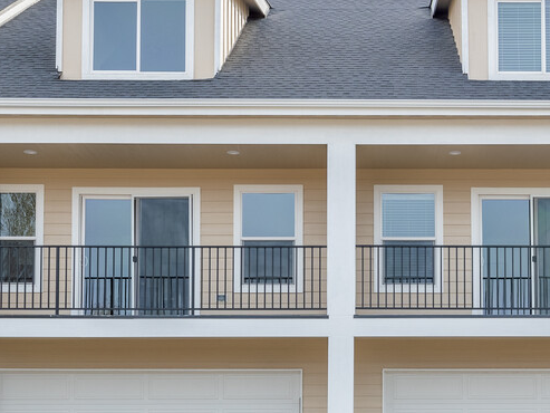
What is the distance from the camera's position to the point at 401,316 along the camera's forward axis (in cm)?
1396

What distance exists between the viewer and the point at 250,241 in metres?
15.7

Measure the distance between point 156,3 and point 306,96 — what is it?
3162mm

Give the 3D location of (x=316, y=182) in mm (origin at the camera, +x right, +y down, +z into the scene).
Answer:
(618, -357, 15782)

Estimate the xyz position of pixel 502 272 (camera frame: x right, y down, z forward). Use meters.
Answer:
(3.34, 0.97, 15.30)

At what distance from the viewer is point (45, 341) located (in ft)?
51.0

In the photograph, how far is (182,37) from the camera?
15870mm

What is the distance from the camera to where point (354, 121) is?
14182 mm

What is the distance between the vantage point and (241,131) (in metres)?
14.2

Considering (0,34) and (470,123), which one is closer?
(470,123)

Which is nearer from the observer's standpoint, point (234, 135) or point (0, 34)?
point (234, 135)

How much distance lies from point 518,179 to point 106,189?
20.2ft

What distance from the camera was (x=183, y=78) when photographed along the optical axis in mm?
15533

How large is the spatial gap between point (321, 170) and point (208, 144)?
2.19m

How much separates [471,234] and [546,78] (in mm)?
2539

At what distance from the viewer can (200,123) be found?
14.3 m

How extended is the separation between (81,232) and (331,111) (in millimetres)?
4423

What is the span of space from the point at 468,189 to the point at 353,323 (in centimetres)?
309

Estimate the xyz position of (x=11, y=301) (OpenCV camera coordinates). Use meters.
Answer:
(-3.82, 1.40, 15.80)

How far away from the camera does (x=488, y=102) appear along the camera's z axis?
45.4 feet

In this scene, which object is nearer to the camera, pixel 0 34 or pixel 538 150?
pixel 538 150
